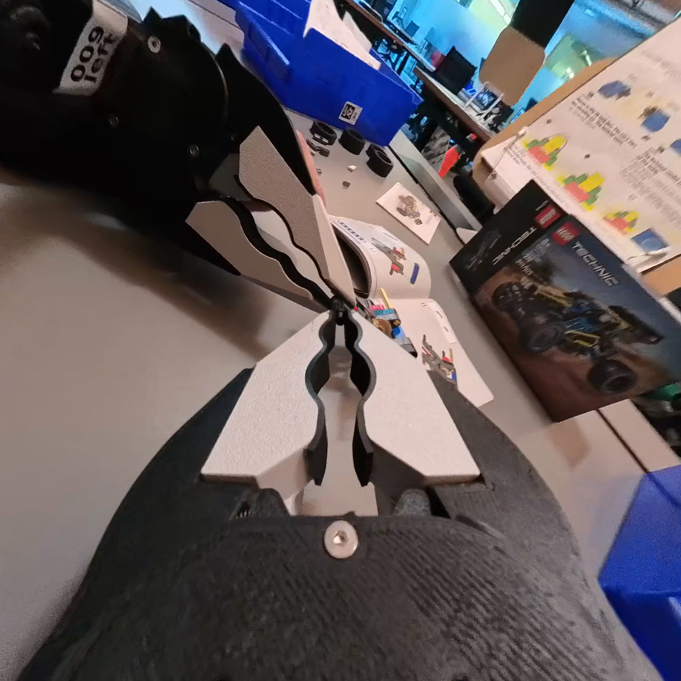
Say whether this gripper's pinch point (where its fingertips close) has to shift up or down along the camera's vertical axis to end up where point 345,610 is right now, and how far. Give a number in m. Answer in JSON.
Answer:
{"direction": "down", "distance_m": 0.054}

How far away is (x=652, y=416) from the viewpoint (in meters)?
1.61

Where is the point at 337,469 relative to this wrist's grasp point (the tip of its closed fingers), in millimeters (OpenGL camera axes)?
(-2, -94, -24)

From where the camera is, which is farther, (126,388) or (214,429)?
(126,388)

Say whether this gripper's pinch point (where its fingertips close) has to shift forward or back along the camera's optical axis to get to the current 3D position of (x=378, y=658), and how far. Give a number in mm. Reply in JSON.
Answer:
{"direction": "back", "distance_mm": 115}

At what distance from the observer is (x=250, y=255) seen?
0.16 meters

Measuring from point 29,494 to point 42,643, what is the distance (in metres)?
0.05

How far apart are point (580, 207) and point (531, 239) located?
13.8cm

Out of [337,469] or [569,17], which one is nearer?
[337,469]

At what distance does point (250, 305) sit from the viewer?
0.21m

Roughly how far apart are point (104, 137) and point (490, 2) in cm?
666.2

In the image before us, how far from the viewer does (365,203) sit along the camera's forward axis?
42.0 cm

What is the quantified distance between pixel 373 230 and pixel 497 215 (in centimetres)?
16.9

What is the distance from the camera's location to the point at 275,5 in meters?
0.50

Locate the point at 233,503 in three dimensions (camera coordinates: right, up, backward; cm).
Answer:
(-2.2, -3.3, -5.8)

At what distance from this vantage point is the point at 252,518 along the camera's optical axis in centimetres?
5.3

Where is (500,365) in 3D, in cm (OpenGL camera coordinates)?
(19.8, -3.1, -35.2)

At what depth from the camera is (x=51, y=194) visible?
7.17 inches

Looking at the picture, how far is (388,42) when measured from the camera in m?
4.46

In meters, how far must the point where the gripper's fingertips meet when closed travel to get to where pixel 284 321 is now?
0.08

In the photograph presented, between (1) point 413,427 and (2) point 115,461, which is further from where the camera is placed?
(2) point 115,461

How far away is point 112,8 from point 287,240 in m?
0.17

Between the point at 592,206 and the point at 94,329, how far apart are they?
56.8cm

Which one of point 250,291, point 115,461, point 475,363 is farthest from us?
point 475,363

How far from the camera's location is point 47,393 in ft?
0.42

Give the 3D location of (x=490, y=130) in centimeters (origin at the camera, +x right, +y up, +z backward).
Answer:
(97.7, 137.1, -186.7)

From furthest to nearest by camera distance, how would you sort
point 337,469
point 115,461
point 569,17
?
point 569,17 → point 337,469 → point 115,461
